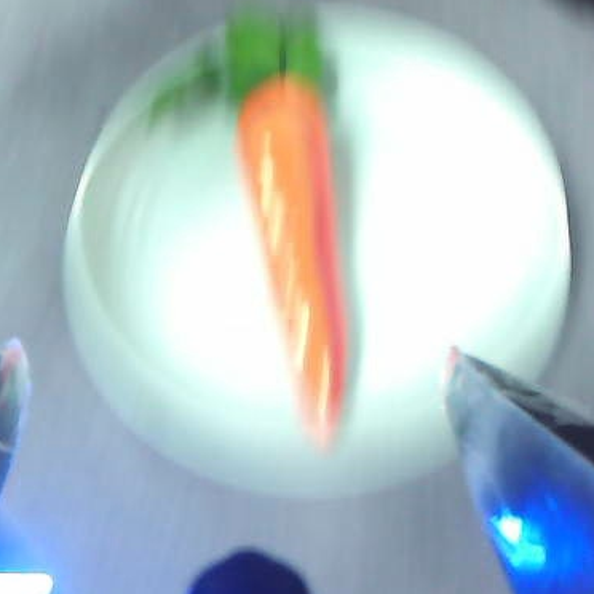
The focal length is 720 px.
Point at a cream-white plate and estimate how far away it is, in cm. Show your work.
Location: (446, 170)
Endpoints: (71, 321), (562, 191)
Size in pixels = √((562 − 71)² + (321 − 191)²) = 508 px
Real size ≈ 20.7 cm
Depth = focal length × real size ÷ size in pixels = 720 × 20.7 ÷ 508 = 29.3 cm
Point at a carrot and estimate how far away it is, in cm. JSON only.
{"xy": [273, 71], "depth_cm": 29.8}
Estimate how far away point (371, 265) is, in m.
0.30
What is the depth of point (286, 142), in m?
0.28
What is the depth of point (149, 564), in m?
0.28
